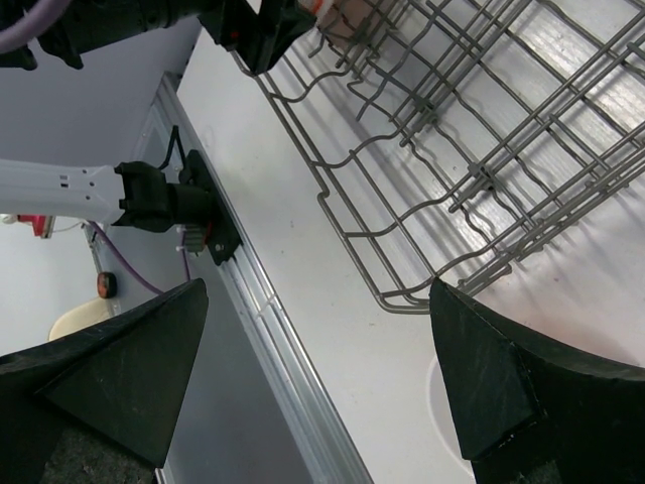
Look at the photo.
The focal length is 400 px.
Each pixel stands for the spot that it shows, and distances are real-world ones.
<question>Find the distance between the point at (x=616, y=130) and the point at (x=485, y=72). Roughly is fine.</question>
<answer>11 cm.</answer>
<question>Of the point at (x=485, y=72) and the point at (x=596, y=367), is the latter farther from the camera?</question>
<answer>No.</answer>
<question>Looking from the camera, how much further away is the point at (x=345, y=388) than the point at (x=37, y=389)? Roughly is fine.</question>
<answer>38 cm.</answer>
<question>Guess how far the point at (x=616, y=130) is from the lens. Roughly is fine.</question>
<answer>27 cm.</answer>
